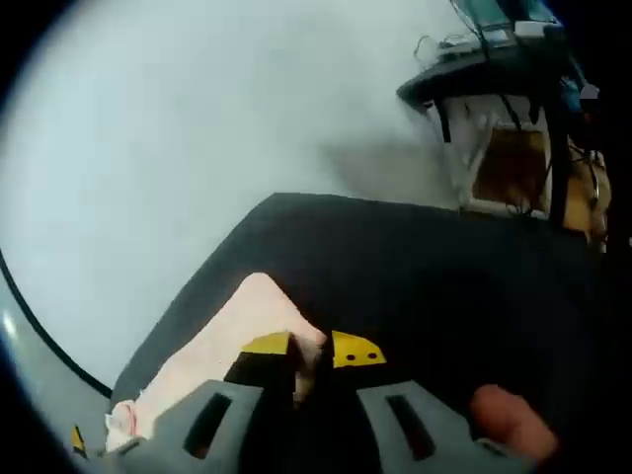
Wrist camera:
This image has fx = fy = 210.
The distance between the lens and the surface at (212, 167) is 49.1cm.
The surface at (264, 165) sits 55.0cm from the camera.
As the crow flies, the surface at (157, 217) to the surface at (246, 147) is 31.7cm.
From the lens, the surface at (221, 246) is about 50.3cm away.
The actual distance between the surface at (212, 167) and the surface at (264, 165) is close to 14.5cm.
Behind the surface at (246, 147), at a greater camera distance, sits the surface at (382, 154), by 19.2cm.
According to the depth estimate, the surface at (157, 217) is 45.2cm from the camera.
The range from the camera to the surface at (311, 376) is 9.0cm.
